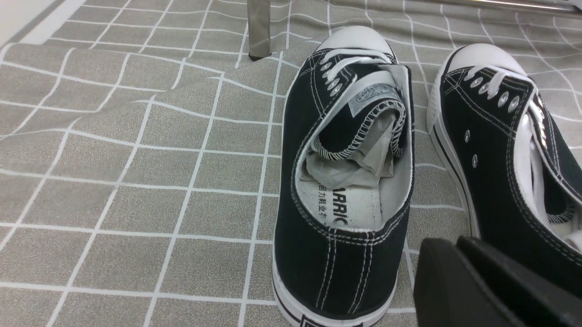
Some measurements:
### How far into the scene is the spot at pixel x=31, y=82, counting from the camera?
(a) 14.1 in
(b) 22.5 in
a

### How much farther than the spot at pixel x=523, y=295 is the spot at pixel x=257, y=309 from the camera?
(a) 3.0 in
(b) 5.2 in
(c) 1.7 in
b

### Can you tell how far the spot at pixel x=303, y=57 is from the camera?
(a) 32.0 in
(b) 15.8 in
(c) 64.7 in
b

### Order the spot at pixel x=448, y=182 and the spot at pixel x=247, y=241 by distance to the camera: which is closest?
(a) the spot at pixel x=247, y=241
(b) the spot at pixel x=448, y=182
a

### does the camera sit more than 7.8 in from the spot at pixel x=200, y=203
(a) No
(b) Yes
b

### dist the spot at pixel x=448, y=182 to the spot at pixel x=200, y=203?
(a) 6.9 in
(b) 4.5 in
a

